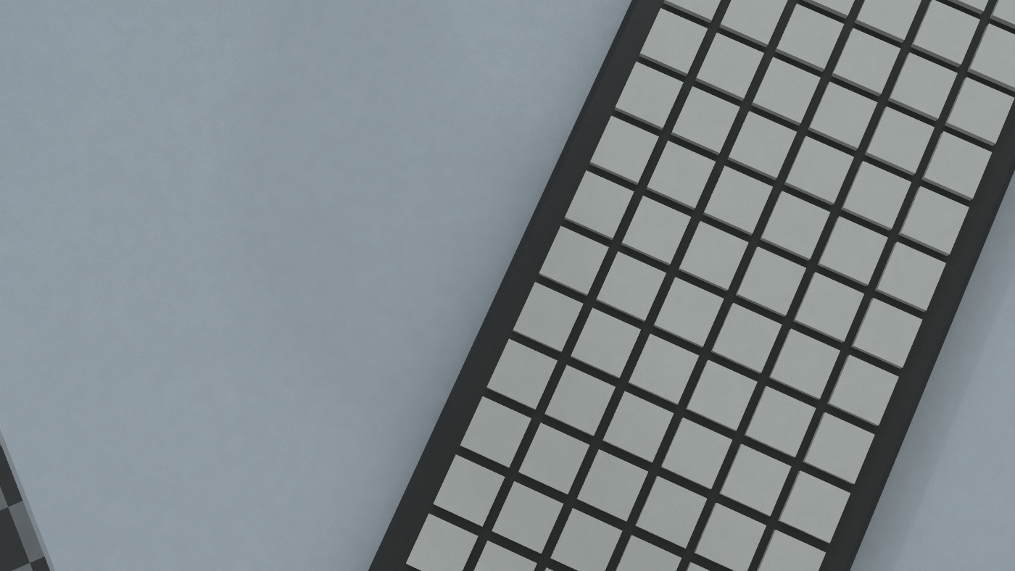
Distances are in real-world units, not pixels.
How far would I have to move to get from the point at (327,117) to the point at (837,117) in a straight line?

Roughly 16.0 cm in a straight line.

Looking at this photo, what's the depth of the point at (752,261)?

The depth is 46.4 cm.

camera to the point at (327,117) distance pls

Depth: 48.8 cm.

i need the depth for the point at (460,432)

45.8 cm from the camera.

